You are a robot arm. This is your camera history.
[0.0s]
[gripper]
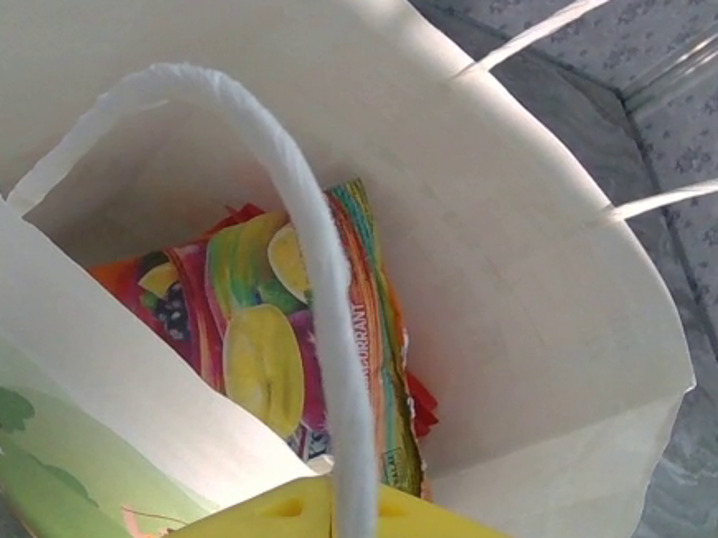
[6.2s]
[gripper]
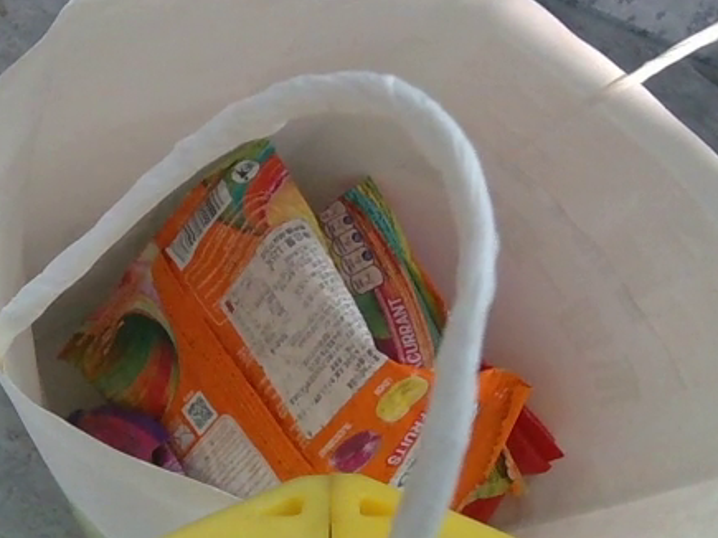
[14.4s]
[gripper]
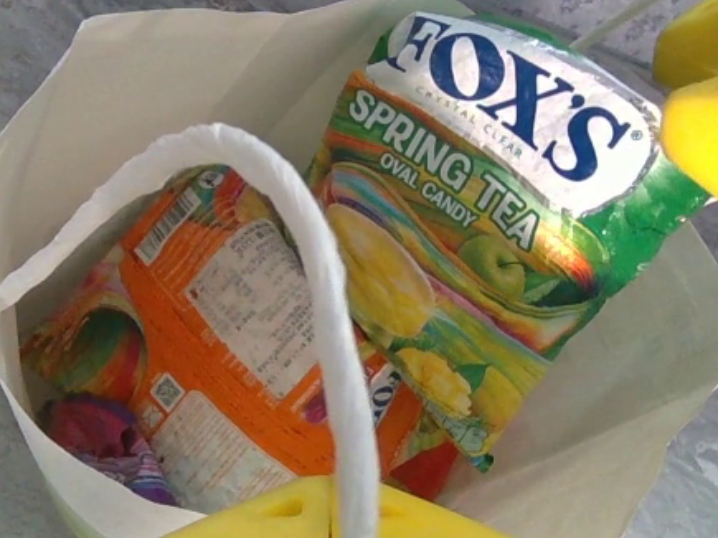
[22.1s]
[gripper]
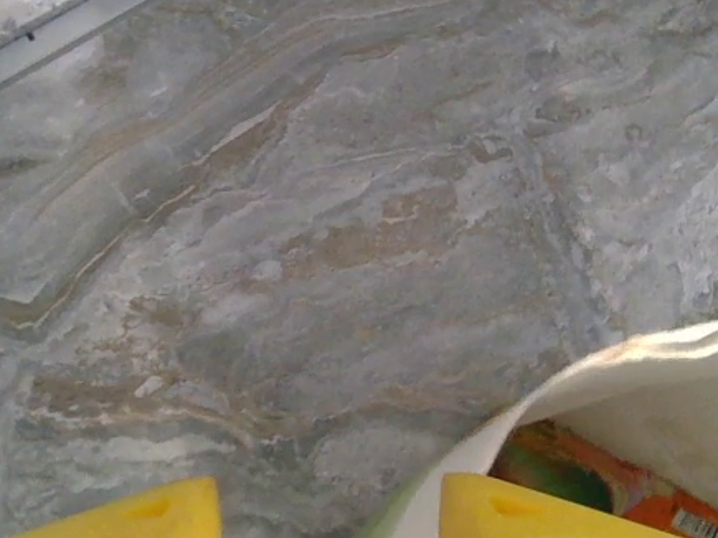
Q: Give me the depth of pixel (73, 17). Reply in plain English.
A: Somewhere near 16.1 in.
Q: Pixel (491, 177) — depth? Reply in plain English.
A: Roughly 16.6 in.
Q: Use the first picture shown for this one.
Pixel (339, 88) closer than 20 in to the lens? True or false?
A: true
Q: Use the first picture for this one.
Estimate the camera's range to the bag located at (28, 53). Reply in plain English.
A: It's about 6.3 in away.
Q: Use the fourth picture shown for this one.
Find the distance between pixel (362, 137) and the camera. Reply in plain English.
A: That's 16.3 in.
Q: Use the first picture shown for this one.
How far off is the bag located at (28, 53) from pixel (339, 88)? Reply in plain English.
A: Straight line: 4.1 in.
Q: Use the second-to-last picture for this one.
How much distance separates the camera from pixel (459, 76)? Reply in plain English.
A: That's 7.4 in.
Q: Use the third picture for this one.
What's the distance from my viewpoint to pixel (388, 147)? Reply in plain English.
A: I'd estimate 7.7 in.
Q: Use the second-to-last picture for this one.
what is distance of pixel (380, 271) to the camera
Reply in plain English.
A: Maybe 8.2 in.
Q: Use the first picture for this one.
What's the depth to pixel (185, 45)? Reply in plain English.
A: Roughly 7.6 in from the viewpoint.
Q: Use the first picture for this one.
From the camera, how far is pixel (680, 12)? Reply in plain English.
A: I'd say 34.3 in.
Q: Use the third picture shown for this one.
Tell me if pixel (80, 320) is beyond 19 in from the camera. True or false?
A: false
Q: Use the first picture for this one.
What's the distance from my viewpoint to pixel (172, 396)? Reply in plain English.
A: Roughly 5.2 in.
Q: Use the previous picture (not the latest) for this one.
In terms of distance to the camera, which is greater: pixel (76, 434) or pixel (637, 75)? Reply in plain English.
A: Pixel (637, 75) is farther.
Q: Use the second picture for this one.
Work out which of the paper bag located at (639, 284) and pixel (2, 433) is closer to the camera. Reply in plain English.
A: The paper bag located at (639, 284), I think.
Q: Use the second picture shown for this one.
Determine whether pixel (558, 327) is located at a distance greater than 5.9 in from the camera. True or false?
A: true
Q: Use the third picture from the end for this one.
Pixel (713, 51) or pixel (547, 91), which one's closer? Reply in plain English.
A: That would be pixel (547, 91).
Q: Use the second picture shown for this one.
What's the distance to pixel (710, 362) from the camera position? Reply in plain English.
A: The camera is 8.8 in from pixel (710, 362).
